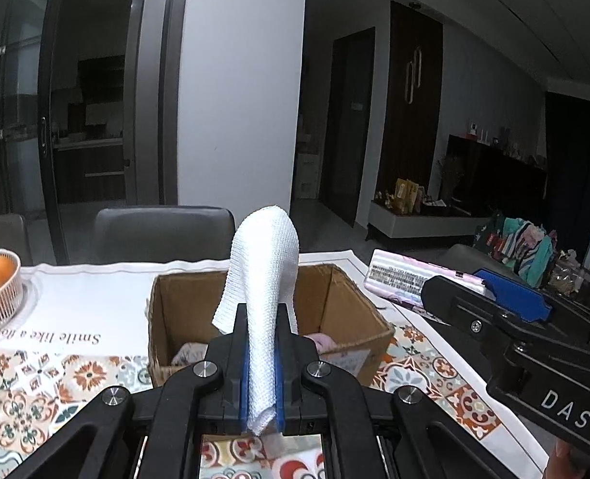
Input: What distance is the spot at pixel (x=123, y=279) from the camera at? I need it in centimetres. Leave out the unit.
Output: 54.0
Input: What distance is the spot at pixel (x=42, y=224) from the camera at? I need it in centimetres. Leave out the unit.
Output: 123.3
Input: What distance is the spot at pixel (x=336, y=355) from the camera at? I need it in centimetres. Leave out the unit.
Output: 25.3
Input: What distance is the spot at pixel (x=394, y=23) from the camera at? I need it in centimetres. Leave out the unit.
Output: 199.5
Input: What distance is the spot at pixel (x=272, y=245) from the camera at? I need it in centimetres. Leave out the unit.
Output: 12.5
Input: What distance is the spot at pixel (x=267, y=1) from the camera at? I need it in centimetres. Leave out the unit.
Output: 108.4
